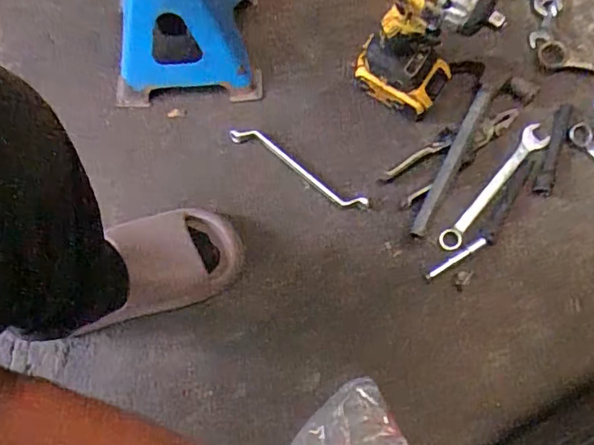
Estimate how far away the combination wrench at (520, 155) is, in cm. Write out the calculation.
Edge pixels: (540, 125), (442, 249)
Physical size parallel to the image plane ≈ 21.2 cm
Apparent size = √((540 - 442)² + (249 - 125)²) = 158 px
Focal length ≈ 540 px
Distance from the camera = focal length × physical size / apparent size = 540 × 21.2 / 158 = 72.5 cm
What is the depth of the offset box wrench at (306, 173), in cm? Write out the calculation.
Edge pixels: (235, 130), (364, 209)
Physical size parallel to the image plane ≈ 20.3 cm
Apparent size = √((364 - 235)² + (209 - 130)²) = 151 px
Distance from the camera = focal length × physical size / apparent size = 540 × 20.3 / 151 = 72.6 cm
